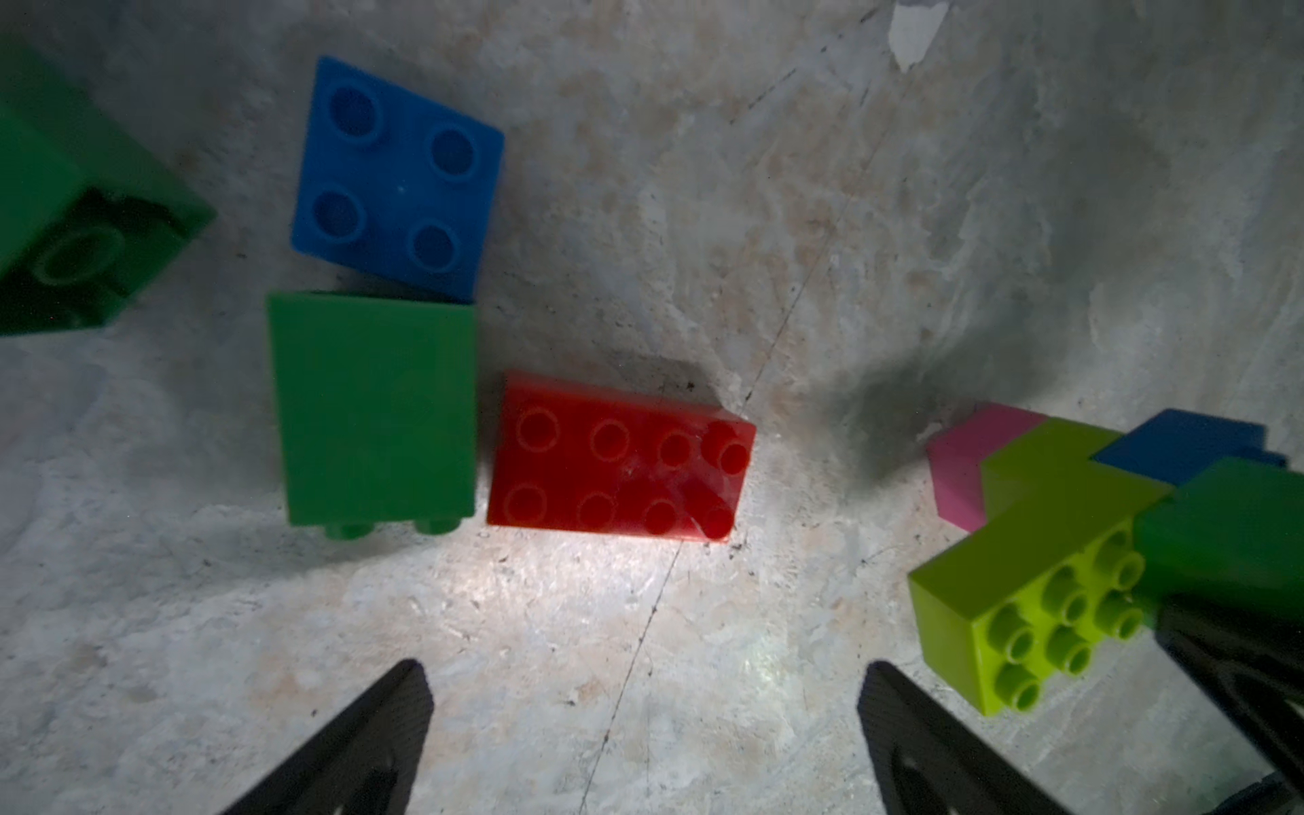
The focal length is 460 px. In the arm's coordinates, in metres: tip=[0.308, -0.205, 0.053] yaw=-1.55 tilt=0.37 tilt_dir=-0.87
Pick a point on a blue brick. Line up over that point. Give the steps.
Blue brick: at (400, 183)
Spot straight below the gripper: (602, 563)
Error right in the picture ≈ -0.039 m
Error up in the picture ≈ 0.091 m
Picture right, in the arm's axes = (cos(yaw), sin(yaw)) = (cos(-1.55), sin(-1.55)) = (0.021, -1.000)
Picture up, in the arm's axes = (-sin(yaw), cos(yaw)) = (1.000, 0.021)
Move = error right × picture right + error up × picture up = -0.039 × (0.021, -1.000) + 0.091 × (1.000, 0.021) = (0.090, 0.041) m
Target = tip + move = (0.308, -0.205) + (0.090, 0.041) = (0.398, -0.164) m
Distance to move = √(0.090² + 0.041²) = 0.099 m
Lined up to begin with (within 0.02 m)? 0.099 ≥ 0.02, so no
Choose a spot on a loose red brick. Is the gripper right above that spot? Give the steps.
Loose red brick: at (620, 466)
Spot straight below the gripper: (602, 563)
Error right in the picture ≈ 0.001 m
Error up in the picture ≈ 0.035 m
Picture right, in the arm's axes = (cos(yaw), sin(yaw)) = (cos(-1.55), sin(-1.55)) = (0.021, -1.000)
Picture up, in the arm's axes = (-sin(yaw), cos(yaw)) = (1.000, 0.021)
Move = error right × picture right + error up × picture up = 0.001 × (0.021, -1.000) + 0.035 × (1.000, 0.021) = (0.035, 0.000) m
Target = tip + move = (0.308, -0.205) + (0.035, 0.000) = (0.343, -0.205) m
Distance to move = √(0.035² + 0.000²) = 0.035 m
Lined up (within 0.02 m)? 0.035 ≥ 0.02, so no
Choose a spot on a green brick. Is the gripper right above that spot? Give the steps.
Green brick: at (374, 409)
Spot straight below the gripper: (602, 563)
Error right in the picture ≈ -0.046 m
Error up in the picture ≈ 0.054 m
Picture right, in the arm's axes = (cos(yaw), sin(yaw)) = (cos(-1.55), sin(-1.55)) = (0.021, -1.000)
Picture up, in the arm's axes = (-sin(yaw), cos(yaw)) = (1.000, 0.021)
Move = error right × picture right + error up × picture up = -0.046 × (0.021, -1.000) + 0.054 × (1.000, 0.021) = (0.053, 0.047) m
Target = tip + move = (0.308, -0.205) + (0.053, 0.047) = (0.361, -0.158) m
Distance to move = √(0.053² + 0.047²) = 0.071 m
Lined up (within 0.02 m)? 0.071 ≥ 0.02, so no
